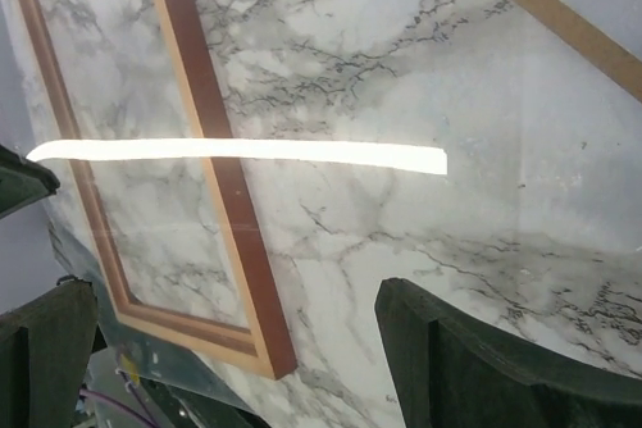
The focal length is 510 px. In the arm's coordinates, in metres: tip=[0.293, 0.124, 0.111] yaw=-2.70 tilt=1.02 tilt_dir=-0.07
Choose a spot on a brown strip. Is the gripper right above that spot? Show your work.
Brown strip: pixel (610, 59)
Where the gripper would land: (440, 209)
Offset right in the picture ≈ 0.046 m
Offset up in the picture ≈ 0.062 m
Picture right, in the arm's axes = (cos(yaw), sin(yaw)) = (cos(-2.70), sin(-2.70)) = (-0.904, -0.427)
Picture up, in the arm's axes = (-sin(yaw), cos(yaw)) = (0.427, -0.904)
Move = offset right × picture right + offset up × picture up = 0.046 × (-0.904, -0.427) + 0.062 × (0.427, -0.904) = (-0.015, -0.076) m
New position = tip + move = (0.293, 0.124) + (-0.015, -0.076) = (0.278, 0.048) m
Length of the move = √((-0.015)² + (-0.076)²) = 0.077 m
Lined up (within 0.02 m)? 0.077 ≥ 0.02, so no
